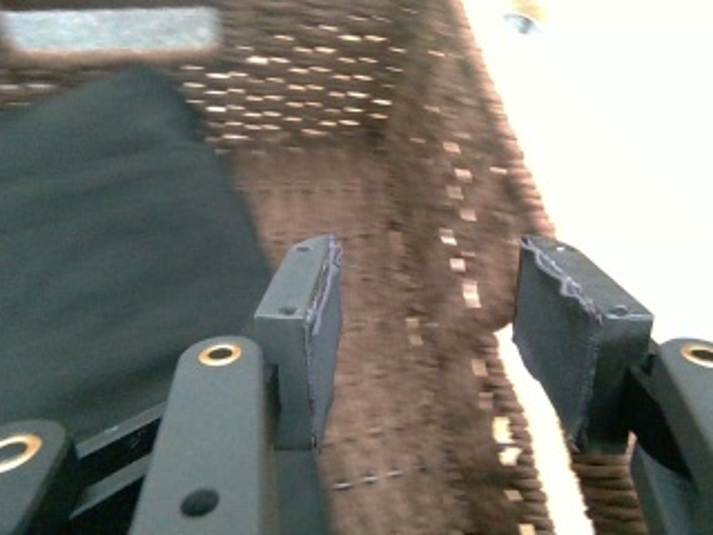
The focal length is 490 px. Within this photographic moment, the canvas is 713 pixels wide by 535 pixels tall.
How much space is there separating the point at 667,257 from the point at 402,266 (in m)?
0.171

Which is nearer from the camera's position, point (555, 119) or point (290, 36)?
point (290, 36)

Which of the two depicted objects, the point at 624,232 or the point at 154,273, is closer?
the point at 154,273

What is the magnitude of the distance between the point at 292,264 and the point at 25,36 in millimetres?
182

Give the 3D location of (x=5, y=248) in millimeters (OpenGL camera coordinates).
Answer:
(-141, 8, -201)

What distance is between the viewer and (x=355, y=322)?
0.253 m

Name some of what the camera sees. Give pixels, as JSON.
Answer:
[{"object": "brown woven basket", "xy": [411, 146]}]

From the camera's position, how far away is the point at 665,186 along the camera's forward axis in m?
0.318

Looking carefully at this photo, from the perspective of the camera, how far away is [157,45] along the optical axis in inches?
8.51

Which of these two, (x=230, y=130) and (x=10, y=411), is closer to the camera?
(x=10, y=411)

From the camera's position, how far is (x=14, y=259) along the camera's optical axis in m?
0.199

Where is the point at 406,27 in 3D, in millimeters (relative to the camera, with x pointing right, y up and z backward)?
(25, 117, -235)

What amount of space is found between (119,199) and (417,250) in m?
0.145

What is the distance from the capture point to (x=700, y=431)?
0.053m

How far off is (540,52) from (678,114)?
0.114 metres

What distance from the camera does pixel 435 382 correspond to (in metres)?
0.243

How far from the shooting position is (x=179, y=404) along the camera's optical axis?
0.063 m

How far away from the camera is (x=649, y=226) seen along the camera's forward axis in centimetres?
30.1
